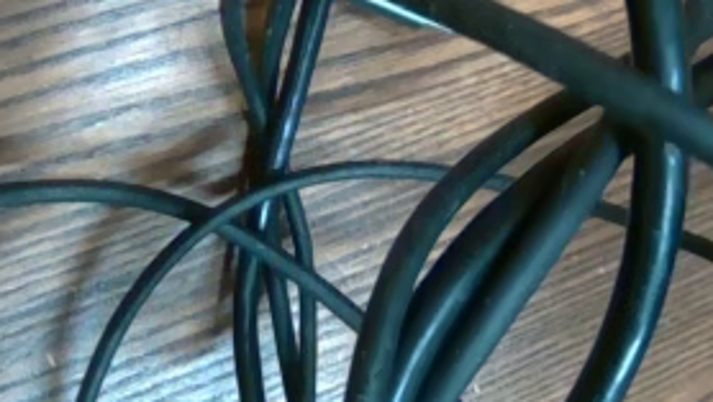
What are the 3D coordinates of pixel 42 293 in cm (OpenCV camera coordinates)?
(-5.8, 1.7, 15.3)

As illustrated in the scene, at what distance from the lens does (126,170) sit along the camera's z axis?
15.3 centimetres

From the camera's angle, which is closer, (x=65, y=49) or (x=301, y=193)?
(x=65, y=49)

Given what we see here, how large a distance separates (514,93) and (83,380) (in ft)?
0.347

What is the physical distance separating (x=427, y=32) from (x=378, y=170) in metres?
0.030

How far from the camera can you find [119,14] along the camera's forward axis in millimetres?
146

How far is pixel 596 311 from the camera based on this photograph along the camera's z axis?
207 mm

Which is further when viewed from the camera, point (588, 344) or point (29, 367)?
point (588, 344)

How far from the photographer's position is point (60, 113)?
0.146 metres

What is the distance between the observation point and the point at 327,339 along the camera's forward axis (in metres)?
0.178

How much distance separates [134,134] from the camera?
0.499 ft

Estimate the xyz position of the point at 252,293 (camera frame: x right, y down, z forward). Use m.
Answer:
(-0.020, 0.018, 0.162)

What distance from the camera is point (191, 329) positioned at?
16.6cm

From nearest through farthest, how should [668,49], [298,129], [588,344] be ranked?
[668,49], [298,129], [588,344]

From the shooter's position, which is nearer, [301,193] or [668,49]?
[668,49]

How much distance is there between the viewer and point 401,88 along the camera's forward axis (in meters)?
0.171

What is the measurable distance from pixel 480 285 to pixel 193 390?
0.346ft

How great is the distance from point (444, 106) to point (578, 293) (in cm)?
6.2

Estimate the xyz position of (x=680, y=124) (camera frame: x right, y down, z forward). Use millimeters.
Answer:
(30, -7, 77)

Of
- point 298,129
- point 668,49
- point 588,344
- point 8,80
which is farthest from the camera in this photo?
point 588,344

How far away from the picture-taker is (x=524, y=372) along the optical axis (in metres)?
0.204

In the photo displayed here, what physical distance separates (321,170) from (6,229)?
58 mm
